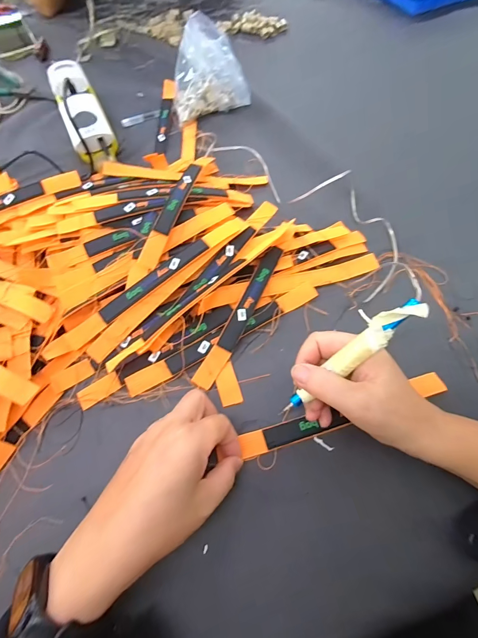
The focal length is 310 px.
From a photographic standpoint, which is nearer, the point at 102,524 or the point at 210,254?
the point at 102,524

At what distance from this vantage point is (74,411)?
31.2 cm

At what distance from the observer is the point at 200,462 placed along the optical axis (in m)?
0.225

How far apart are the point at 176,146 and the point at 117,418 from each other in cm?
40.7

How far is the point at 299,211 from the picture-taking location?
0.423 metres

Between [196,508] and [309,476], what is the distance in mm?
118

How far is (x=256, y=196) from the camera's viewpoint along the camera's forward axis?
433mm

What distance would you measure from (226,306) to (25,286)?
0.721 ft

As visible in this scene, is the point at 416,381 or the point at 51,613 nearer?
the point at 51,613

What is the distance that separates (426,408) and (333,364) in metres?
0.077

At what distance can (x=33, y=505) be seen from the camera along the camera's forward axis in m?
0.273

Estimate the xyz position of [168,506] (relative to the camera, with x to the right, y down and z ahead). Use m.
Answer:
(-0.046, 0.121, 0.203)

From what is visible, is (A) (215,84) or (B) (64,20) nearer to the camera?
(A) (215,84)

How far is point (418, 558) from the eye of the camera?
255 mm

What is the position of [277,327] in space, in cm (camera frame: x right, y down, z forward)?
(4.2, 0.9, 34.1)

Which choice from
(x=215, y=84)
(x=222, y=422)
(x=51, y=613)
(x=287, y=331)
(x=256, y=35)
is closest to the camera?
(x=51, y=613)

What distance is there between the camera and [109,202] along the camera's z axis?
0.378m

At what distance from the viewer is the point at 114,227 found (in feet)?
1.228

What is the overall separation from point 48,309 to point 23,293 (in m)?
0.031

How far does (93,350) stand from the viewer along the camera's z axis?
1.081 feet

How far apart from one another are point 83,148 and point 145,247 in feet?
0.671

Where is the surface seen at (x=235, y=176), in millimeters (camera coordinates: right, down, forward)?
(-5, -203, 449)

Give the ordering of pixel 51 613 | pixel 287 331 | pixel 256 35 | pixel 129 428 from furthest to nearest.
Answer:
pixel 256 35 > pixel 287 331 > pixel 129 428 > pixel 51 613
